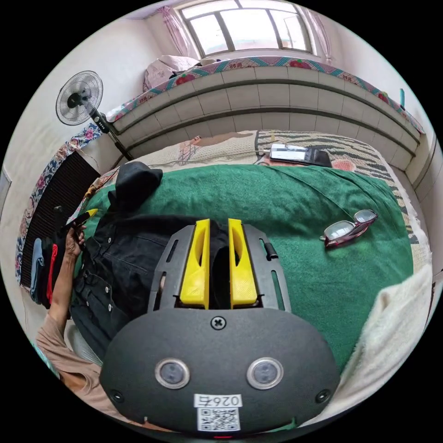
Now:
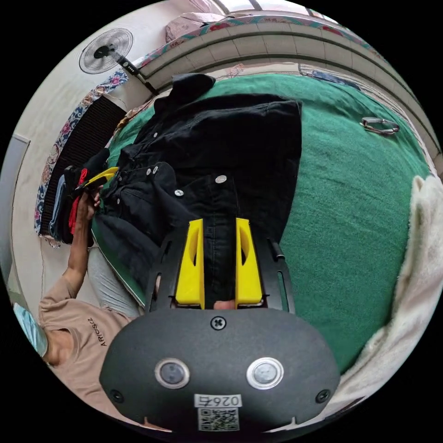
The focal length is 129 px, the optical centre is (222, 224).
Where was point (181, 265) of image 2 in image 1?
moved
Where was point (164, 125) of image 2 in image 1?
[116, 232]
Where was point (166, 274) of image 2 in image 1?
on the gripper
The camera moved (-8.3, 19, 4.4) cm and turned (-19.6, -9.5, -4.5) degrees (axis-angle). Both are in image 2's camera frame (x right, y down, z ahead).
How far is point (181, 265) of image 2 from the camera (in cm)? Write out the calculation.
Same point in image 1: it moved, so can't triangulate
Depth by eye ≈ 7.7 cm
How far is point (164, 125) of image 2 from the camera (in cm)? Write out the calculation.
Same point in image 1: (116, 232)
Lens distortion: too large to triangulate
Depth by eye ≈ 30.6 cm
